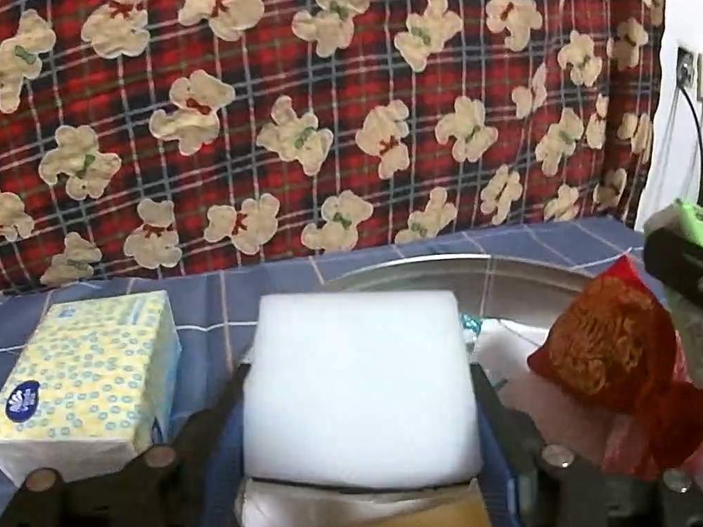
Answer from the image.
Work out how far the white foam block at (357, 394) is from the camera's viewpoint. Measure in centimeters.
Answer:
10.1 cm
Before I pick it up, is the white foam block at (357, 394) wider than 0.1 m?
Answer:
No
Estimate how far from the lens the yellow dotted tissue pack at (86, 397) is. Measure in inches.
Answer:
6.6 in
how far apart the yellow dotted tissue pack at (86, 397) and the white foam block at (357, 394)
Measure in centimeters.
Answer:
15.0 cm
